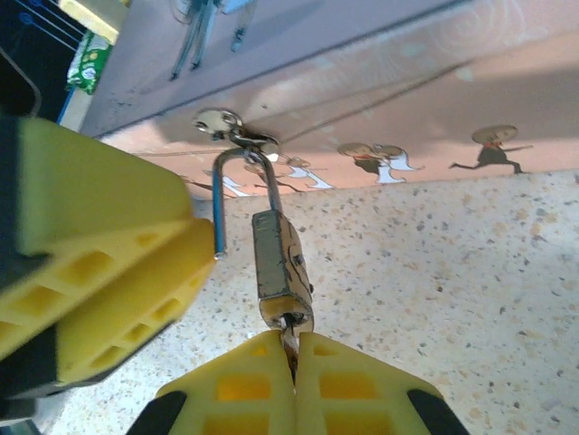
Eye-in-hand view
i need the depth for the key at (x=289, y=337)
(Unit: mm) 85
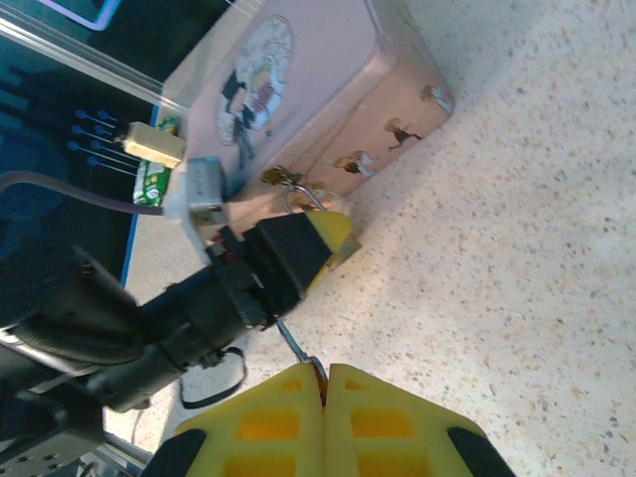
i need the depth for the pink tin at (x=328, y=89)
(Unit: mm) 251
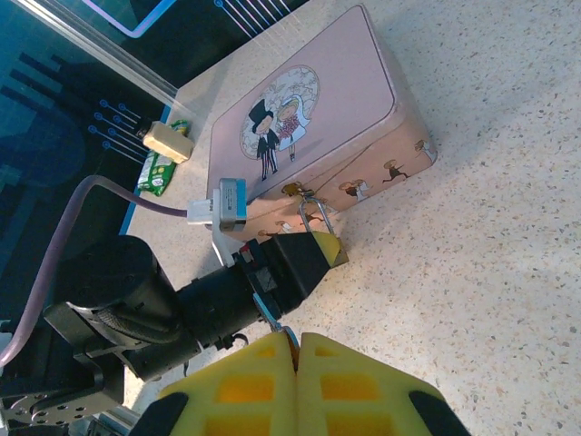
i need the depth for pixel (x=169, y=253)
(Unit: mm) 610
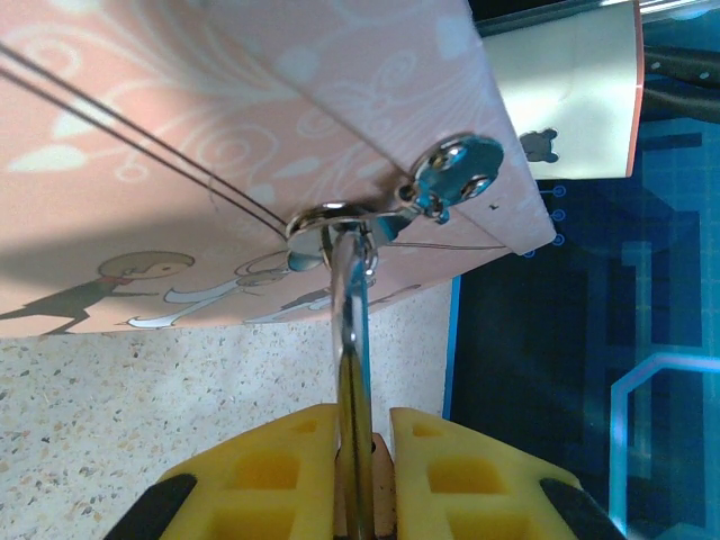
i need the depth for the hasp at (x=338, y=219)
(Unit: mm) 71
